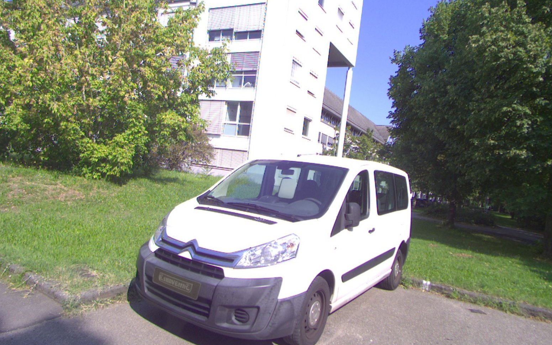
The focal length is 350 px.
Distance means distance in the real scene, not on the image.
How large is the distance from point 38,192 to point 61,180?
131 cm

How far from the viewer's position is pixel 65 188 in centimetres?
849

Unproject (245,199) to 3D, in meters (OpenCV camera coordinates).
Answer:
(-0.36, 0.30, 4.04)

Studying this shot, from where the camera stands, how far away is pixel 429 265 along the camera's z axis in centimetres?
708

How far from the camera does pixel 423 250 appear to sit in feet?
30.2

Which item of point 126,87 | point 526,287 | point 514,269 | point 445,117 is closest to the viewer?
point 526,287

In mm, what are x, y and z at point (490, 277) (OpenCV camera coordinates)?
(4094, 1936, 6824)

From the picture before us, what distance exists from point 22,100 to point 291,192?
25.7 feet

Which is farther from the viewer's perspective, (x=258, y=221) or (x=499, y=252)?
(x=499, y=252)

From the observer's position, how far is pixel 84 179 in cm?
986

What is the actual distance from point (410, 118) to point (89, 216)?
54.1 feet

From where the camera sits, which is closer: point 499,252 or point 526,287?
point 526,287

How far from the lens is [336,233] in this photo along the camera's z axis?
3.35 meters

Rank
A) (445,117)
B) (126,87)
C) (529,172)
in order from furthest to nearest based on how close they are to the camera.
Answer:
(445,117), (529,172), (126,87)

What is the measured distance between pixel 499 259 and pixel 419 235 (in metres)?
3.49

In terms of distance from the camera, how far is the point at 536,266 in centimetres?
911

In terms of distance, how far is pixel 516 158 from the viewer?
9.96 meters

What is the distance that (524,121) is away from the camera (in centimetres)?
943

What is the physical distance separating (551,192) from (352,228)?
940cm

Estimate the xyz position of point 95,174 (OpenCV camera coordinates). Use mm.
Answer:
(-5205, 49, 9933)

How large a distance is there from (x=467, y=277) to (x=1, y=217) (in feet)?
27.3

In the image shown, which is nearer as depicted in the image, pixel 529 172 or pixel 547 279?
pixel 547 279

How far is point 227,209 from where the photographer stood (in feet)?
11.6
